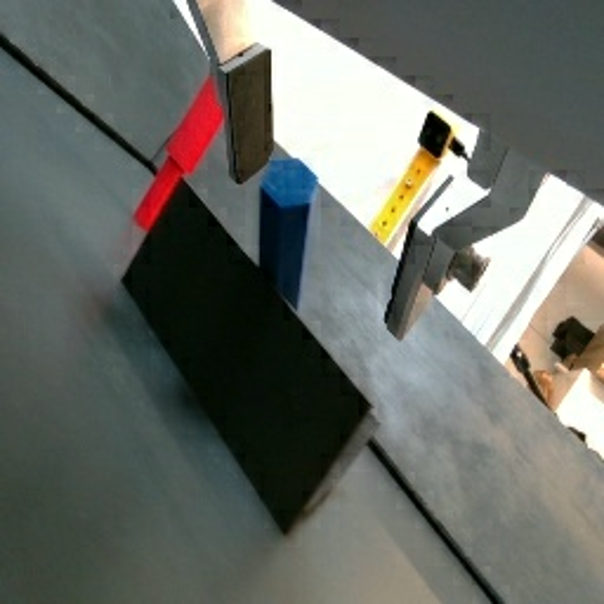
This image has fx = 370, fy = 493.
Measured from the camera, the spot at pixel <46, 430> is 0.087 meters away.
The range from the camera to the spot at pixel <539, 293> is 0.506 meters.
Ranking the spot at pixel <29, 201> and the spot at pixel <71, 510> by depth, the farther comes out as the spot at pixel <29, 201>.
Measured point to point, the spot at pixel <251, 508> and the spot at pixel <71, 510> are 0.066 meters apart.
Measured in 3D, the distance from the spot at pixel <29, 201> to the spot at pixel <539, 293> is 0.571 meters.
